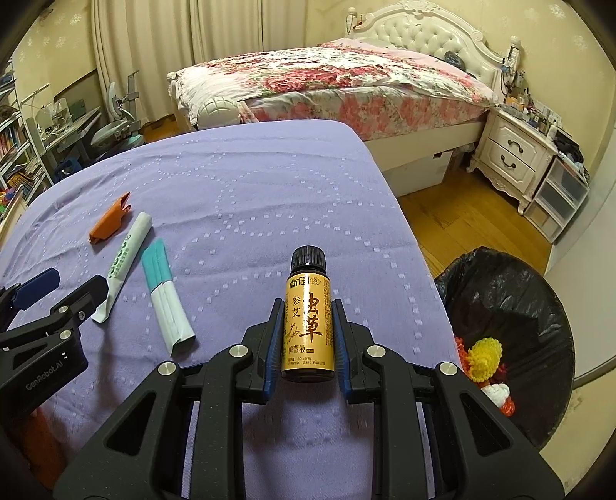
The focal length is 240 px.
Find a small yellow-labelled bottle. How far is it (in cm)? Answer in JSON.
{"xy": [308, 335], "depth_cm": 9.5}
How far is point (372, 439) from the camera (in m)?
0.08
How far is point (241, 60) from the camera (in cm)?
95.3
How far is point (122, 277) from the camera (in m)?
0.13
